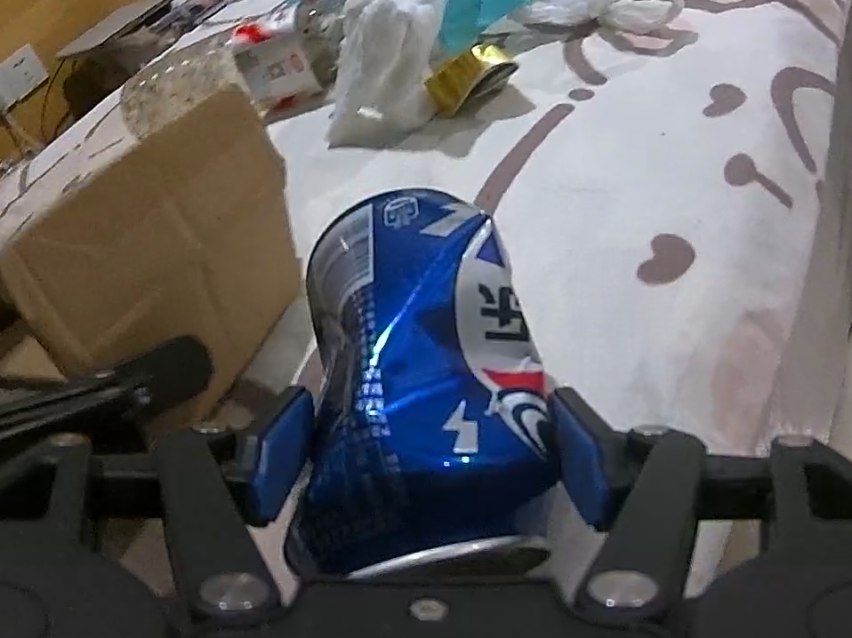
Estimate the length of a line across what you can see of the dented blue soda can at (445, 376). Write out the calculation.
Actual size ≈ 4.2 cm
Endpoints: (324, 384), (544, 370)
Size in pixels = √((544 - 324)² + (384 - 370)²) = 220 px
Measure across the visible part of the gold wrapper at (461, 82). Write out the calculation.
Actual size ≈ 4.6 cm
Endpoints: (431, 101), (506, 55)
Size in pixels = √((506 - 431)² + (101 - 55)²) = 88 px
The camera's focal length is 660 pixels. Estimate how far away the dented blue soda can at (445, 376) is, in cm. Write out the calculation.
Distance from the camera = focal length × actual size / size in pixels = 660 × 4.2 / 220 = 12.6 cm
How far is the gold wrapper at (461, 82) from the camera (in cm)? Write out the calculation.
Distance from the camera = focal length × actual size / size in pixels = 660 × 4.6 / 88 = 34.5 cm
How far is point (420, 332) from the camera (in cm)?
12.7
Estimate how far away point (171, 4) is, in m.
1.077
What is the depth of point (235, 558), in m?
0.062
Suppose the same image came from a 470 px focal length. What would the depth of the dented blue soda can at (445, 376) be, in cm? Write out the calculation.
Distance from the camera = focal length × actual size / size in pixels = 470 × 4.2 / 220 = 9.0 cm
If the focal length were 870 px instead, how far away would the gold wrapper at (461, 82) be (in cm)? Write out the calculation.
Distance from the camera = focal length × actual size / size in pixels = 870 × 4.6 / 88 = 45.5 cm
